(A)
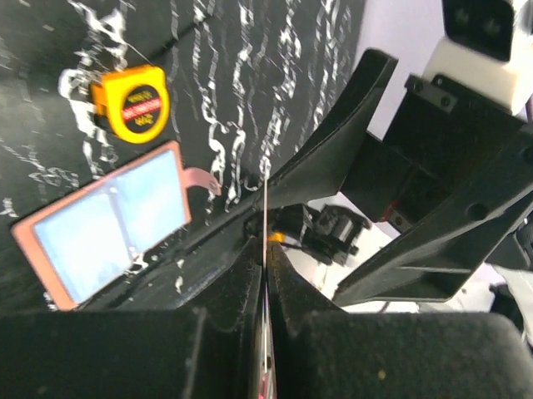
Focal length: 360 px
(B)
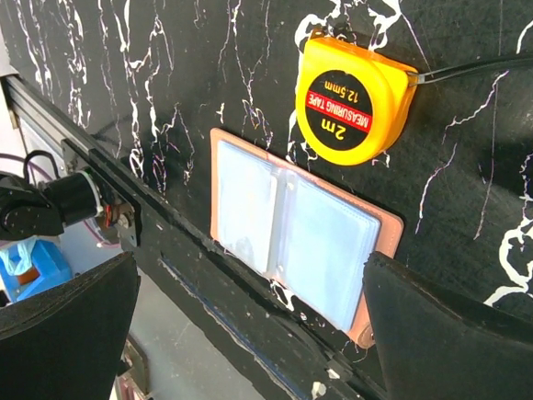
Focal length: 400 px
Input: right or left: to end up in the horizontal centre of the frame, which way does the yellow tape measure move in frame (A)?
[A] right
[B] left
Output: [A] right
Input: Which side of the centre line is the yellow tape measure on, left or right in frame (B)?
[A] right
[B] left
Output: [A] right
